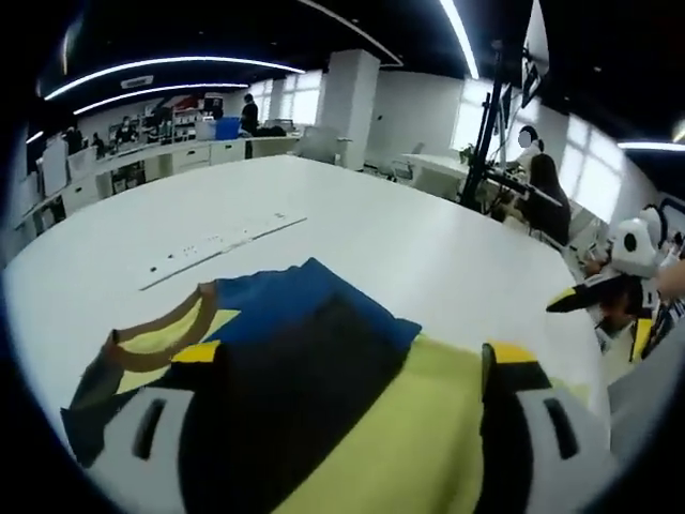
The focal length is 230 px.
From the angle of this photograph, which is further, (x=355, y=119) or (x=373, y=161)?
(x=373, y=161)

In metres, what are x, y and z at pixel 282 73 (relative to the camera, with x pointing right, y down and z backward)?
(-1.997, -5.034, -4.670)

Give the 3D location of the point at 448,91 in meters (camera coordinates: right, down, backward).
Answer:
(1.983, -3.291, -3.469)

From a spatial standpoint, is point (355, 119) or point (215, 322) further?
point (355, 119)

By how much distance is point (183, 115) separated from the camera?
383.0cm

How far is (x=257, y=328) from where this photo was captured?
0.169 metres

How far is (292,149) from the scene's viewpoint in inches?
102.24

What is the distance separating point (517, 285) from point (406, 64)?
5.309m

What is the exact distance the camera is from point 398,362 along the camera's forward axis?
0.160 m

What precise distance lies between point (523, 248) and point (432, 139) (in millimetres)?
4476

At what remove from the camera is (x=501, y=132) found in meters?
0.591

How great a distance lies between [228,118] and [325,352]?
252.6 cm

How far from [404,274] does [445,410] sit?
178mm

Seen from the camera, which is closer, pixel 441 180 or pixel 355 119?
pixel 441 180

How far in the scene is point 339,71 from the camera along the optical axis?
3.313 meters

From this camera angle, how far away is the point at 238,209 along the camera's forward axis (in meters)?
0.379

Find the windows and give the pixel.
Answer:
(599, 170)

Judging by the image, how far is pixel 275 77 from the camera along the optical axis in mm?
4897
